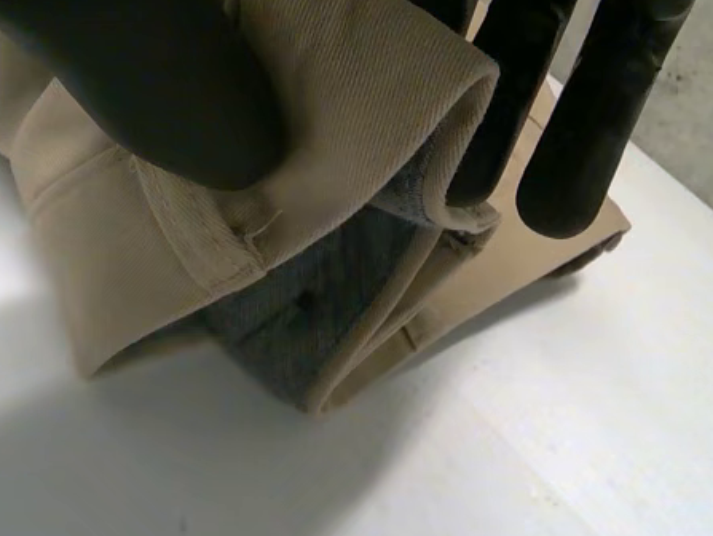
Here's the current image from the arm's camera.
Could you tell me how far apart point x=705, y=50 and point x=193, y=324 really are (centimeters)? Tell me briefly.
=> Straight-line distance, point x=705, y=50 to point x=193, y=324: 62.1 centimetres.
Could you tell me how far apart point x=34, y=509 and point x=686, y=216 really are (centimeters)? Tell me briefly.
=> Straight-line distance, point x=34, y=509 to point x=686, y=216: 60.6 centimetres.
Could you tell me how far apart point x=573, y=402 and point x=305, y=479 really are (centimeters)? Tell me briefly.
=> Straight-line distance, point x=573, y=402 to point x=305, y=479: 11.8 centimetres.
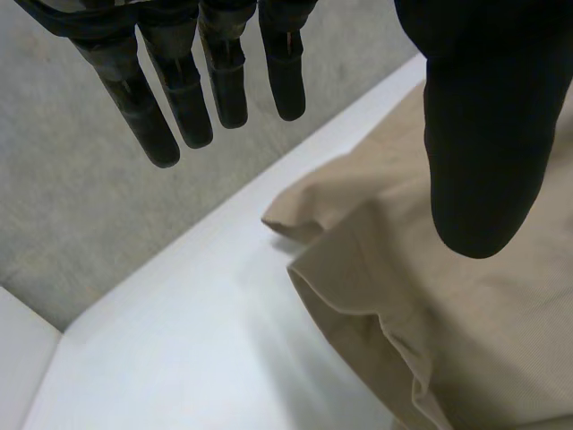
Could you tell me how far apart point x=21, y=316 and point x=29, y=53 really are (centimeters)? Tell me briefly.
=> Straight-line distance, point x=21, y=316 to point x=29, y=53: 44.6 centimetres.
Could you tell me how far apart point x=102, y=283 and point x=248, y=359 really are (centimeters)? Tell me briefly.
=> Straight-line distance, point x=102, y=283 to point x=248, y=359: 51.2 centimetres.
Could you tell me how far apart point x=230, y=390 and point x=208, y=375 really are (centimeters)? Tell me briefly.
=> Straight-line distance, point x=230, y=390 to point x=208, y=375: 3.9 centimetres.
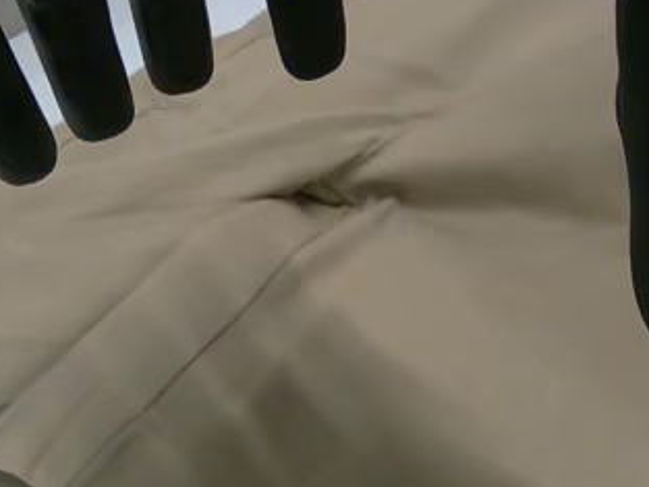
Could you tell me how far apart point x=641, y=363 and the cloth at pixel x=467, y=475 really are (centimeters)? Tell me briefly.
=> Straight-line distance, point x=641, y=363 to the cloth at pixel x=467, y=475: 6.2 centimetres.
Could you tell me how far apart point x=573, y=463 and point x=44, y=475 really are (centimeters)? Tell me briefly.
=> Straight-line distance, point x=573, y=463 to point x=44, y=475: 16.3 centimetres.
Could you tell me how far apart point x=405, y=450 and point x=17, y=475 really are (centimeters)? Tell me briefly.
=> Straight-line distance, point x=405, y=450 to point x=17, y=475: 13.1 centimetres.
